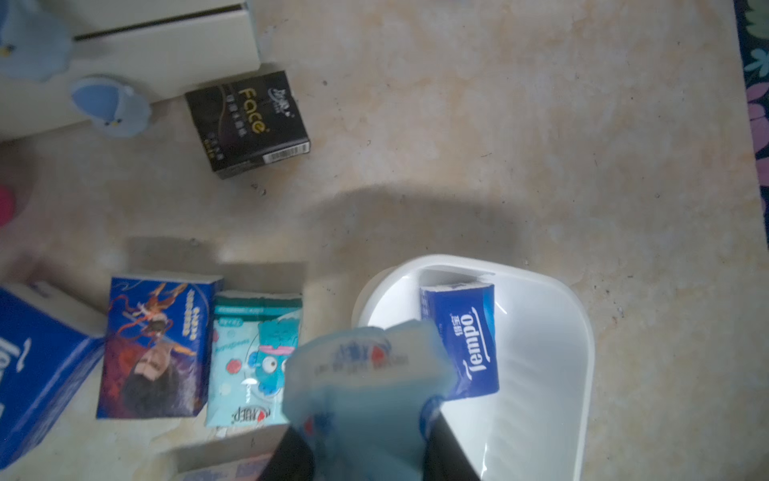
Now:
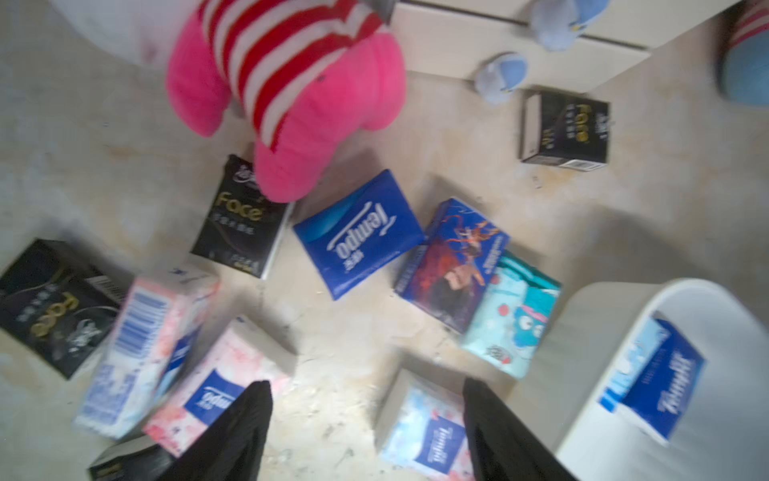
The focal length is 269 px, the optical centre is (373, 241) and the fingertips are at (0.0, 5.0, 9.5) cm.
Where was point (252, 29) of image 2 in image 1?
out of view
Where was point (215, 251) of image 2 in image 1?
out of view
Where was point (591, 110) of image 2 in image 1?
[255, 92]
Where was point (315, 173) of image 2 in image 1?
out of view
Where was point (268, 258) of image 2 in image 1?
out of view
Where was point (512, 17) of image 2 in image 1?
out of view
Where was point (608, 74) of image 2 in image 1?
[245, 44]
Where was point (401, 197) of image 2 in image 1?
[33, 311]
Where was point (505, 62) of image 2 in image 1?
[74, 95]
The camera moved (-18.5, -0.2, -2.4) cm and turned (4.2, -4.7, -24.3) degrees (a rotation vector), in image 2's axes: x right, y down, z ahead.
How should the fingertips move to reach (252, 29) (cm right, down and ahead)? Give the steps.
In image 1: out of view, so can't triangulate
Estimated depth ≈ 11.0 cm
Right of the camera ≈ -4.9 cm
Down from the camera ≈ -8.2 cm
Offset = (right, down, depth) - fingertips = (-4.9, -8.2, 11.0) - (0.0, 5.0, 9.5) = (-4.9, -13.2, 1.5) cm
Is that point where the fingertips would close? no
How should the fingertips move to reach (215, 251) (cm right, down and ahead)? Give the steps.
In image 1: out of view, so can't triangulate
Estimated depth ≈ 16.4 cm
Right of the camera = (x - centre x) * depth / focal length = (215 - 373) * 16.4 / 269 = -9.6 cm
Down from the camera = (y - centre y) * depth / focal length = (251 - 241) * 16.4 / 269 = 0.6 cm
Offset = (right, down, depth) - fingertips = (-9.6, 0.6, 16.4) - (0.0, 5.0, 9.5) = (-9.6, -4.4, 6.9) cm
Is that point where the fingertips would close? no
